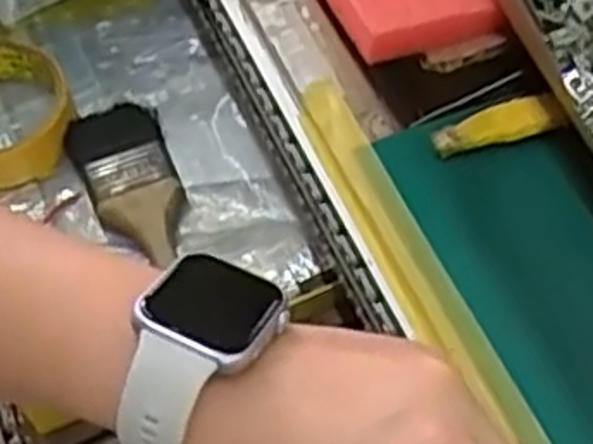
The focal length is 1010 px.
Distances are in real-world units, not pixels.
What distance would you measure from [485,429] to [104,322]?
116mm

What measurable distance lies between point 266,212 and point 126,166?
82 mm

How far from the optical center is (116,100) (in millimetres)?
603

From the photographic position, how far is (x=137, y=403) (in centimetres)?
27.8

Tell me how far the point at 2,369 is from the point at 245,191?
0.251 m

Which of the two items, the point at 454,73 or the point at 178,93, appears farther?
the point at 178,93

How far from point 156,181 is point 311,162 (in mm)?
122

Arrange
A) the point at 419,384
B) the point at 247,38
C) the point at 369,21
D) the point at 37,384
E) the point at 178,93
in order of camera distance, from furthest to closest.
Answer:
1. the point at 178,93
2. the point at 247,38
3. the point at 369,21
4. the point at 37,384
5. the point at 419,384

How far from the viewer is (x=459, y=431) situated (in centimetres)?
27.2

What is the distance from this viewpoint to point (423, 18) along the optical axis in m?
0.457

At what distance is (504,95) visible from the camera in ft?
1.548

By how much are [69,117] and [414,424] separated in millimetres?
365

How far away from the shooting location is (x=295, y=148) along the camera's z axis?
0.477m

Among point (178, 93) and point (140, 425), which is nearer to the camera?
point (140, 425)

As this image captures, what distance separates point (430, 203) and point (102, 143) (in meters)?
0.203

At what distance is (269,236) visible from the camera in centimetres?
53.4

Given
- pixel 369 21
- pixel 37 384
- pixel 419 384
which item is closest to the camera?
pixel 419 384

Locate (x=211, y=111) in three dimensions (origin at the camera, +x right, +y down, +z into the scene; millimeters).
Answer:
(-49, -64, 582)

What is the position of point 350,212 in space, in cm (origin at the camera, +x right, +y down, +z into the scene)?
(2.4, -0.4, 44.7)

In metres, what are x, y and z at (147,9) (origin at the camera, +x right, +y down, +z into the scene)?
(-0.092, -0.131, 0.629)

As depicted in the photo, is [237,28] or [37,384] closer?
[37,384]

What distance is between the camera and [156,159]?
556 mm

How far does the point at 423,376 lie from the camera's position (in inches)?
11.10
